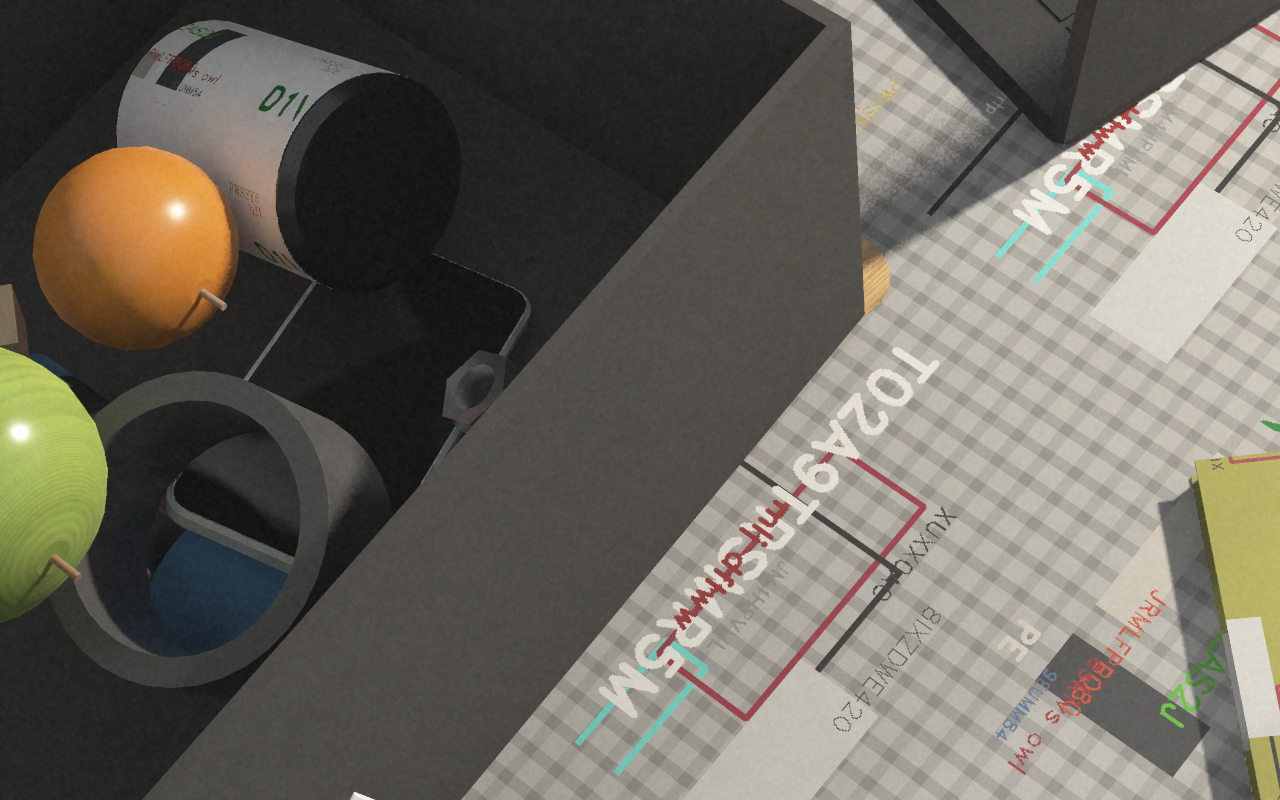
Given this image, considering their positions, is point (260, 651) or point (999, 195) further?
point (999, 195)

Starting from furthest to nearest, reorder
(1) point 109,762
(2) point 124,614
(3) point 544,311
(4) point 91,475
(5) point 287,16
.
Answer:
(5) point 287,16, (3) point 544,311, (1) point 109,762, (2) point 124,614, (4) point 91,475

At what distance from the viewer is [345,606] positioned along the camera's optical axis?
62.5cm

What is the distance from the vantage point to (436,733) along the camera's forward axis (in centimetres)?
72.3

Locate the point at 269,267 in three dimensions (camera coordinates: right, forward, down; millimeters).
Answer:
(-134, 870, -48)

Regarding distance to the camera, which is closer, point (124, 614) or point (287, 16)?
point (124, 614)

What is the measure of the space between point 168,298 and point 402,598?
162 millimetres

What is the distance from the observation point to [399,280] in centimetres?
80.9

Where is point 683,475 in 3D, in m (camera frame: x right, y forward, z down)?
(0.014, 0.777, 0.024)

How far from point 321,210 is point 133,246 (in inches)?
2.46

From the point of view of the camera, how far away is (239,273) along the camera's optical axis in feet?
2.85

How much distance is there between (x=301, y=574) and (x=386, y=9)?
289 millimetres

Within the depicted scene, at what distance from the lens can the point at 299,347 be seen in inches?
31.75

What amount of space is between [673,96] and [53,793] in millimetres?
306

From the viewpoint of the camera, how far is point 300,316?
81.6cm

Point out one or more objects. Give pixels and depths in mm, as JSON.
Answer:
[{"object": "can", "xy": [302, 149], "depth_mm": 764}]

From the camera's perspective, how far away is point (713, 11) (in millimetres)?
728

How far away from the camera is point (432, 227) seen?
80.7 centimetres
